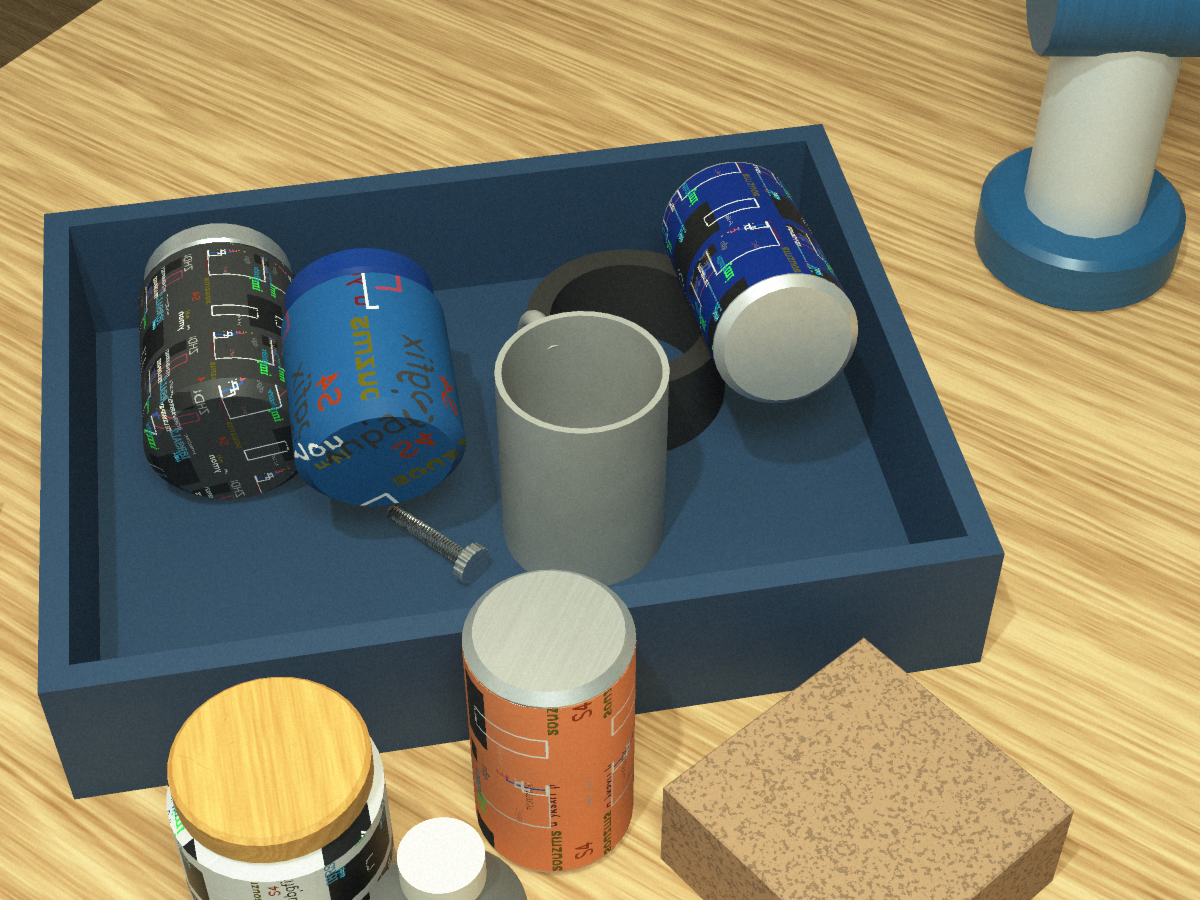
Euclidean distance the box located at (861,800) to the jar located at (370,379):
0.27 metres.
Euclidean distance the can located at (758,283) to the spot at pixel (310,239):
0.27 metres.
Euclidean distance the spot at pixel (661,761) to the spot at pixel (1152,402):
0.33 metres.
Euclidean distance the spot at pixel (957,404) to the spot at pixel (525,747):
0.35 metres.
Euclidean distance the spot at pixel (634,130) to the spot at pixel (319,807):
0.58 metres.
